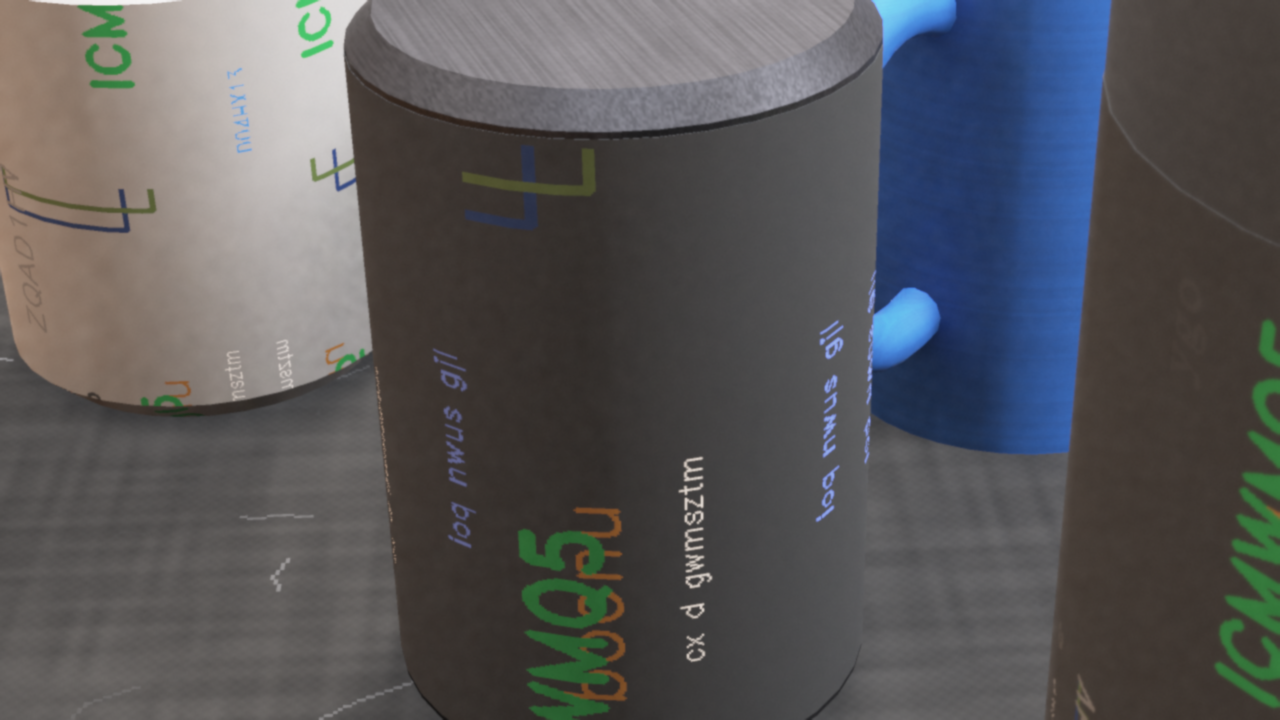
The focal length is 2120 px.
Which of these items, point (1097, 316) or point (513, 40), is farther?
point (513, 40)

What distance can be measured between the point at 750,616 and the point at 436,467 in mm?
49

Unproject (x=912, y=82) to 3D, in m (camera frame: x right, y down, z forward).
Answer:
(0.047, -0.048, 0.366)

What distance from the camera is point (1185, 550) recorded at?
14.8 centimetres

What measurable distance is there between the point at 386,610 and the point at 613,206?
0.115 metres

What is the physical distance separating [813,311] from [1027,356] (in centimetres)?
10.7

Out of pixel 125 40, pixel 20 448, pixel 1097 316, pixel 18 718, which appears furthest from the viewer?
pixel 20 448

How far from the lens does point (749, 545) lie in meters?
0.295

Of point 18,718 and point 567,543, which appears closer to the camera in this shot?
point 567,543

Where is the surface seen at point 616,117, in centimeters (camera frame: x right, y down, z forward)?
(-0.3, -3.0, 26.0)

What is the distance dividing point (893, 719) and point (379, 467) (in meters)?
0.115

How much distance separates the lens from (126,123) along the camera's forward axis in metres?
0.373

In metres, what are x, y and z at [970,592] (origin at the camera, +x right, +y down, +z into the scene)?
(0.055, 0.039, 0.354)

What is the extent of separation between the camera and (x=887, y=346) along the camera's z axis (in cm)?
37.2

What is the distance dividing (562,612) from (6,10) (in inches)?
6.13

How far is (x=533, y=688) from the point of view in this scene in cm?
30.5

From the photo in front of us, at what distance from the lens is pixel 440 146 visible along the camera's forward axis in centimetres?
26.8

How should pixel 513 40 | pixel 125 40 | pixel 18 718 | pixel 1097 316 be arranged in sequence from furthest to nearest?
pixel 125 40, pixel 18 718, pixel 513 40, pixel 1097 316

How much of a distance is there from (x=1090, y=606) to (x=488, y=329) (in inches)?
5.07

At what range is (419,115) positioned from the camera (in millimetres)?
268

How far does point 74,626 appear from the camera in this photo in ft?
1.154

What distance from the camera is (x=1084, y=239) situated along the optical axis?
0.370 meters

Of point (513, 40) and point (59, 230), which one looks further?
point (59, 230)
